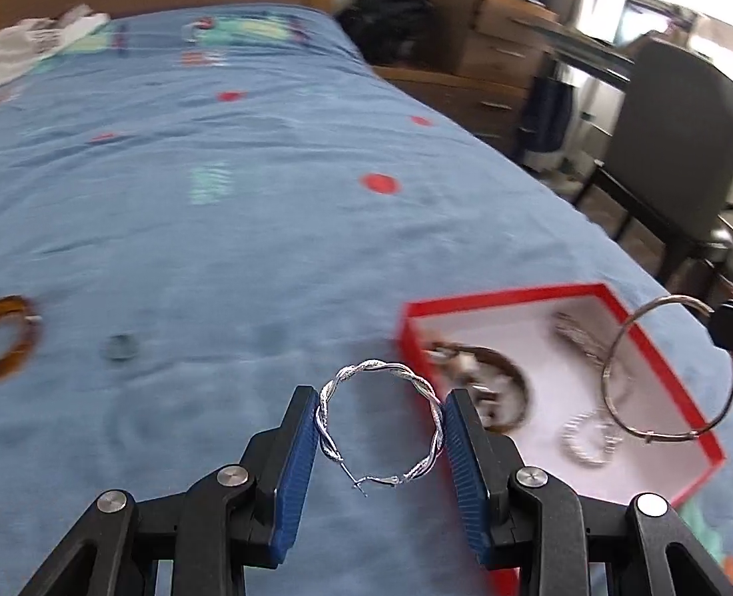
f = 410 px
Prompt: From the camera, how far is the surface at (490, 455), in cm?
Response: 8.2 cm

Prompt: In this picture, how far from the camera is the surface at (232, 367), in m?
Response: 0.258 m

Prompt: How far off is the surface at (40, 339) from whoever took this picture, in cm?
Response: 23.6 cm

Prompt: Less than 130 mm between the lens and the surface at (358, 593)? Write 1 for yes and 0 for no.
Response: 0

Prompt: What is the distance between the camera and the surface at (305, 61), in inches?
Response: 37.7 in

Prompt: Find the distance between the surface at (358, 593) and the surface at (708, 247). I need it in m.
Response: 1.185 m

